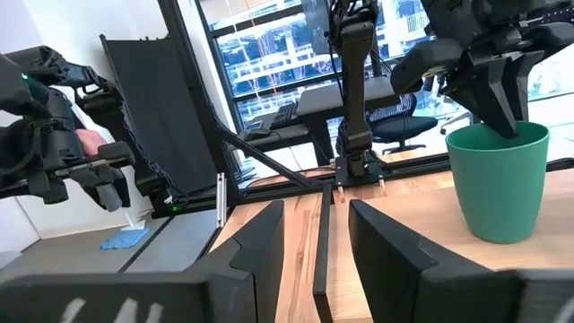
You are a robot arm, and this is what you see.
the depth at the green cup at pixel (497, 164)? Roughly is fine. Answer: 23 cm.
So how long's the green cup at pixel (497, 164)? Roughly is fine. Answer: 10 cm.
